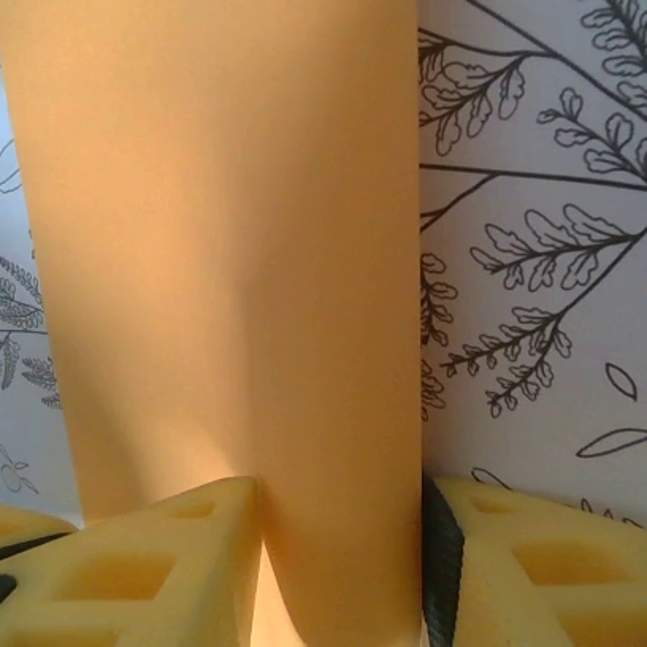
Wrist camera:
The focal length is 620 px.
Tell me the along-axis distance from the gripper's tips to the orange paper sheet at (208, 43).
1.6 cm in the pointing direction.
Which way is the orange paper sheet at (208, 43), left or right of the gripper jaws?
Hmm, left.
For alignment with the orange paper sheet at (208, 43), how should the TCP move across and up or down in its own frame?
It's 1.8 cm to the left and 6.4 cm up in the gripper's frame.
